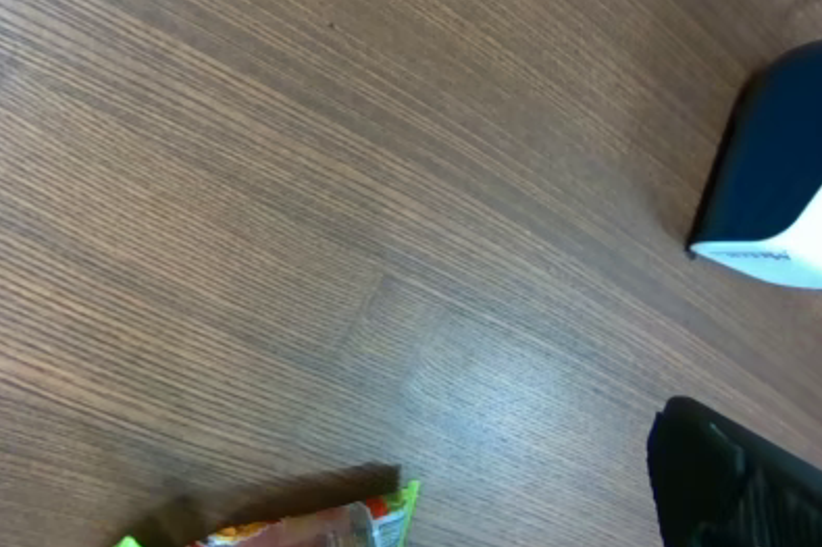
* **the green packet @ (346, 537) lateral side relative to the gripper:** right
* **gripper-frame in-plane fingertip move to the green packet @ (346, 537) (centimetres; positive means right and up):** (1, -17)
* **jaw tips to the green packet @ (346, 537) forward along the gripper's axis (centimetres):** 11
